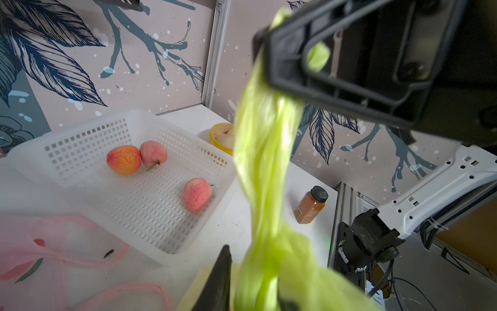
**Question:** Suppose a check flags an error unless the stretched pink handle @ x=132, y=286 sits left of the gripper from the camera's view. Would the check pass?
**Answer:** yes

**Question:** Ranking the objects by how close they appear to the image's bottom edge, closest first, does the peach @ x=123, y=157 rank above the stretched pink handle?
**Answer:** no

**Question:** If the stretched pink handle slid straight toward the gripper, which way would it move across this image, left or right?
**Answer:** right

